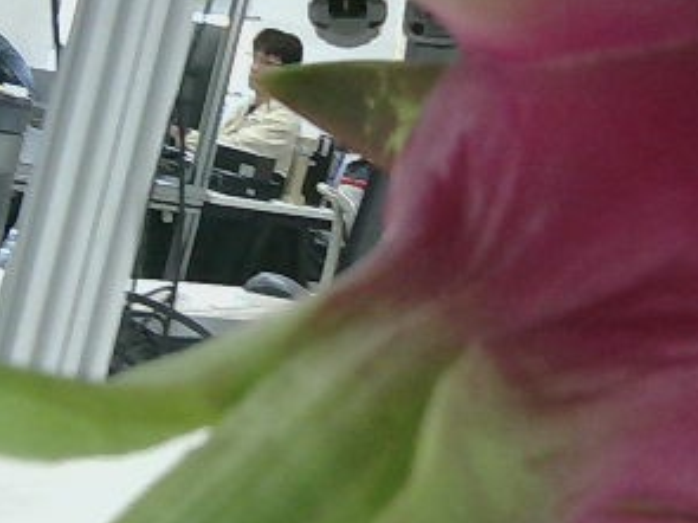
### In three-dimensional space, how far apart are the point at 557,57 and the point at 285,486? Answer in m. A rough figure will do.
0.05

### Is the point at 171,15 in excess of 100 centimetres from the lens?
No

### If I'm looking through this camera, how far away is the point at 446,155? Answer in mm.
114

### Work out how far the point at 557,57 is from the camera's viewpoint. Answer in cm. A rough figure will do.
11

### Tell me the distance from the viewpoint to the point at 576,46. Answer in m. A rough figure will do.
0.11

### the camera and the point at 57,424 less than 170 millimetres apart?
Yes

